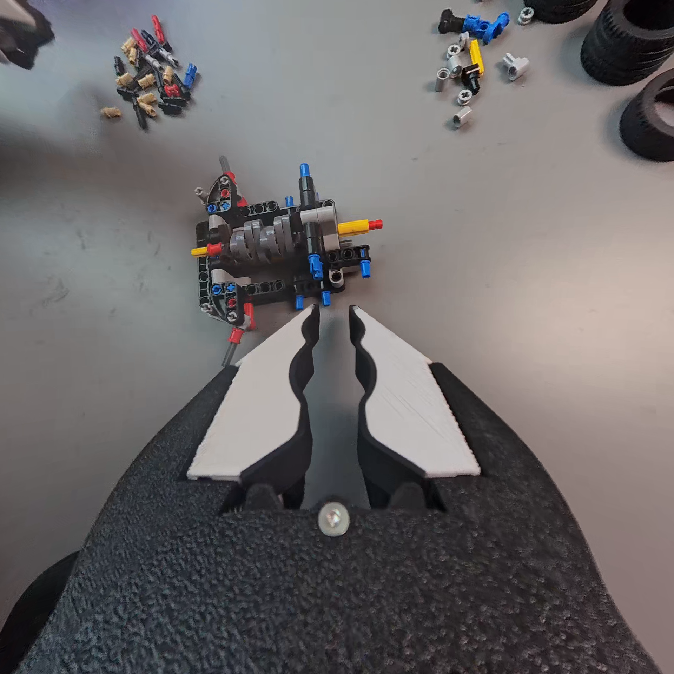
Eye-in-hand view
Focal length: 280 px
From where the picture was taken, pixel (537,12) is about 171 mm away.
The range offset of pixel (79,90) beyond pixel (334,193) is 44 mm.
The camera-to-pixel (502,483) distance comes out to 62 mm.
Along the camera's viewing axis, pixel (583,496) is 137 mm out.
